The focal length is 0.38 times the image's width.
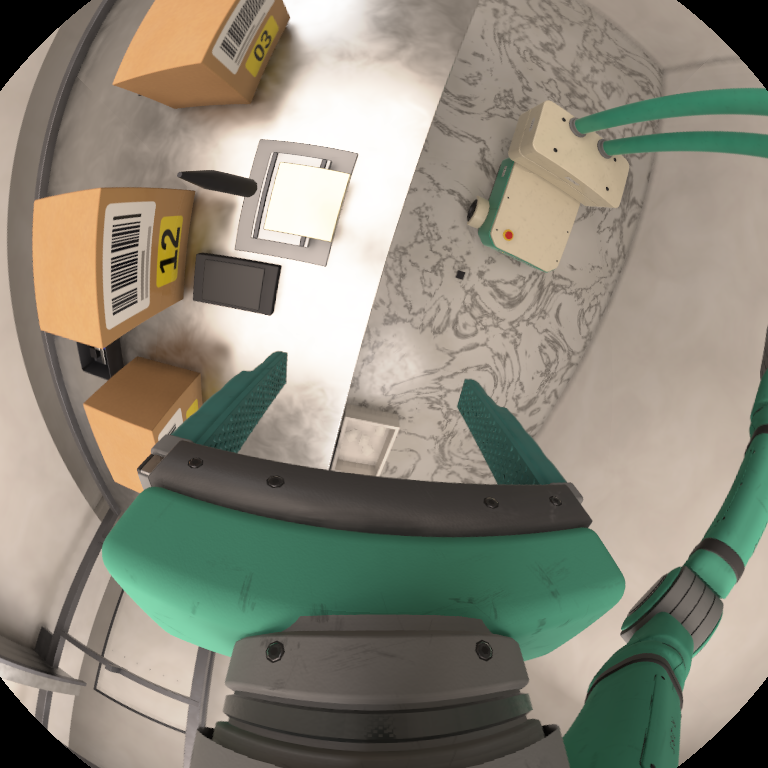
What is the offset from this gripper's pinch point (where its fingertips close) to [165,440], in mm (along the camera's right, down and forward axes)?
(-72, 23, -126)

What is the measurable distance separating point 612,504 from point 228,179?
1.722 m

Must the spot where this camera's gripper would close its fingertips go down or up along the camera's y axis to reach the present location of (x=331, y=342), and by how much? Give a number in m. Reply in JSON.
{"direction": "up", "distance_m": 0.070}

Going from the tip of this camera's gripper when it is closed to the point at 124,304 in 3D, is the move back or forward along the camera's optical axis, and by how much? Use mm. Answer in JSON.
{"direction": "forward", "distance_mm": 63}

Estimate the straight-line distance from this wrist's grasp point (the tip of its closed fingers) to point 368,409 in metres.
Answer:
1.408

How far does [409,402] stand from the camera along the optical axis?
161.1 cm

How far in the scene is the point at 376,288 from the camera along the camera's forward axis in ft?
1.496

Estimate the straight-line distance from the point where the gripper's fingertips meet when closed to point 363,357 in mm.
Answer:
1258

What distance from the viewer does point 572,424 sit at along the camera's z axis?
58.80 inches

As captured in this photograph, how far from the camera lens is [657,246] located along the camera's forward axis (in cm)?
94.1

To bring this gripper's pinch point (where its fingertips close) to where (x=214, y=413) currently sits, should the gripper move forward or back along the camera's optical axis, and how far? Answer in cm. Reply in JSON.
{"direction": "back", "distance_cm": 10.0}

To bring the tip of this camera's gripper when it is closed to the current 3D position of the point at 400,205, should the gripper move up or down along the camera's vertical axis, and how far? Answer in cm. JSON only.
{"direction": "up", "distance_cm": 27.0}

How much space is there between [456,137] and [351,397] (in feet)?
4.621

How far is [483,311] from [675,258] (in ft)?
3.735

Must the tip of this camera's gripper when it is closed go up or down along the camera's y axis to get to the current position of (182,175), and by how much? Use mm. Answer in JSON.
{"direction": "up", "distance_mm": 126}

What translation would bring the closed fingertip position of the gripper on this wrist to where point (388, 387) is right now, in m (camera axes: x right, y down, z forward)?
(0.030, 0.021, 1.346)

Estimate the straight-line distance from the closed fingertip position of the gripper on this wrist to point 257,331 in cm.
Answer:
36.1

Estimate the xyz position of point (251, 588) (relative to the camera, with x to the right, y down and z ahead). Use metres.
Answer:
(-0.024, 0.037, 0.039)

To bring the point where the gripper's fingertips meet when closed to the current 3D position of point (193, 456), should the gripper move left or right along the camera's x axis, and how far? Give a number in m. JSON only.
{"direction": "left", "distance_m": 0.047}

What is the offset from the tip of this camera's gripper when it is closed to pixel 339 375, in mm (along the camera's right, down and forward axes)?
(-76, -13, 327)
